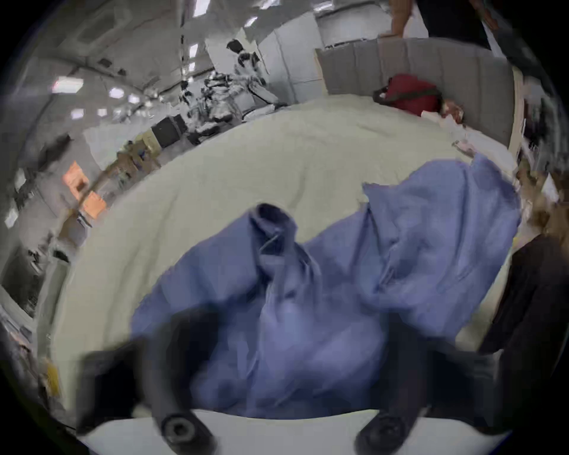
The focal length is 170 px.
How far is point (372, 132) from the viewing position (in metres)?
0.329

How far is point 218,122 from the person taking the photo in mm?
3630

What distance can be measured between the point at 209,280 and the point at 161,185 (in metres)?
0.552

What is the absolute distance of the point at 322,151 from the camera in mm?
306

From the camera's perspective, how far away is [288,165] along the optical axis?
298mm

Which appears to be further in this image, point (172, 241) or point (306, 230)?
point (172, 241)

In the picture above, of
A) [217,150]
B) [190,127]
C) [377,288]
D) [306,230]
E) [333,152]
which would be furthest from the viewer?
[190,127]

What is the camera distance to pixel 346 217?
0.185 meters

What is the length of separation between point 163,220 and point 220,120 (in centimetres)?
460.4

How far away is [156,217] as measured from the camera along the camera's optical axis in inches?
12.24

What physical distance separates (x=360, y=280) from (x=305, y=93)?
3342 millimetres

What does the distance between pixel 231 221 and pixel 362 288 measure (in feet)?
0.591

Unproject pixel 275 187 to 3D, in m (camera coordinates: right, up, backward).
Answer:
(-0.014, 0.062, -0.254)

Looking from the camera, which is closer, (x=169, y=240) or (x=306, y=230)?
(x=306, y=230)

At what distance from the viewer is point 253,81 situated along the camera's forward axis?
5.613ft

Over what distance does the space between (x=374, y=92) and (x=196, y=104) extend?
135.43 inches

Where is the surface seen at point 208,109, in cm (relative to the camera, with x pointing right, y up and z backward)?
(-205.0, 321.5, -350.8)

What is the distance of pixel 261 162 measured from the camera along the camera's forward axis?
0.339 metres

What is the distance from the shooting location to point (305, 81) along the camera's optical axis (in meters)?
2.160

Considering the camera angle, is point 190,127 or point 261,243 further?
point 190,127

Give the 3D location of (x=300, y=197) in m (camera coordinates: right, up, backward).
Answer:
(0.021, 0.041, -0.223)

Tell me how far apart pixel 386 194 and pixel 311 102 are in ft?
3.081

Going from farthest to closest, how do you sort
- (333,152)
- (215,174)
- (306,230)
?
(215,174) → (333,152) → (306,230)
